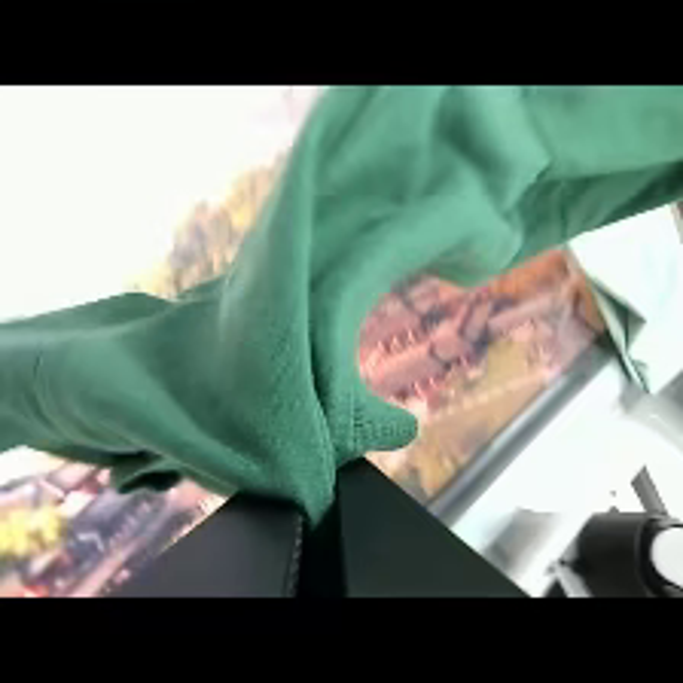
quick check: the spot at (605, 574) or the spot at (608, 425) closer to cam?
The spot at (605, 574)
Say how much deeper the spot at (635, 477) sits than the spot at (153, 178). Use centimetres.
Approximately 30.8 centimetres
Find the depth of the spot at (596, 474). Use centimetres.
Approximately 86.4 centimetres
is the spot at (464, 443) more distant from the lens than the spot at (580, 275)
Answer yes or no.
No
